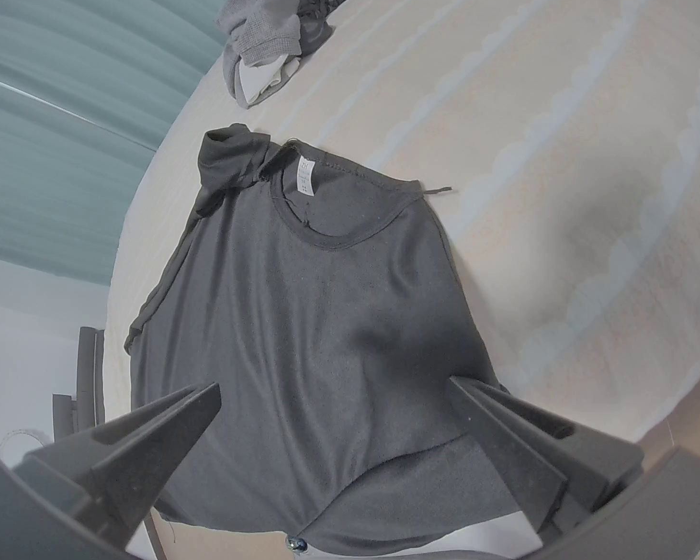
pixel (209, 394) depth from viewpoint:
8.2 centimetres
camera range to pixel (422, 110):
15.1 centimetres
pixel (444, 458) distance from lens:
10.3 centimetres
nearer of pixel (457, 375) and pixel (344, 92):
pixel (457, 375)
